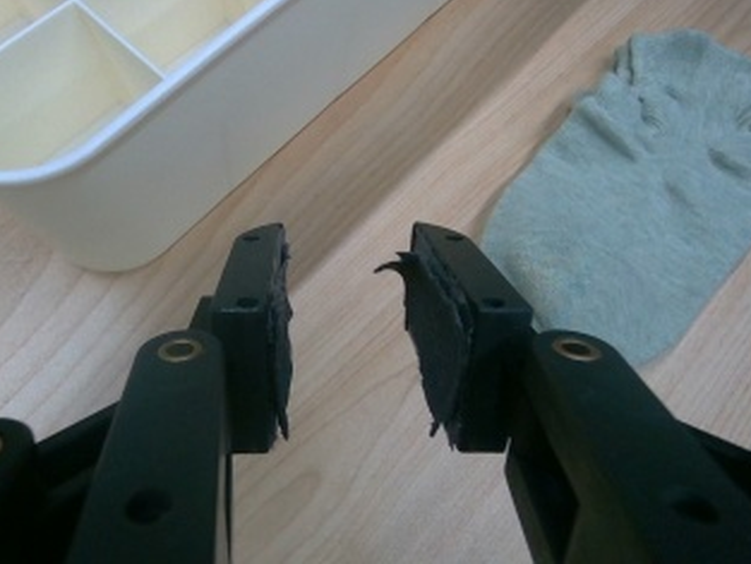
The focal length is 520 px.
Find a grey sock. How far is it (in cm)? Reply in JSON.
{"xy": [639, 205], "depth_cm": 19.8}
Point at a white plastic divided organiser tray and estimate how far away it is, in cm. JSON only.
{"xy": [104, 102], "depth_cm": 19.0}
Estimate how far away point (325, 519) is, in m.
0.159
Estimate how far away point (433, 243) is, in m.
0.102
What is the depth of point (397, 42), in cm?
21.0
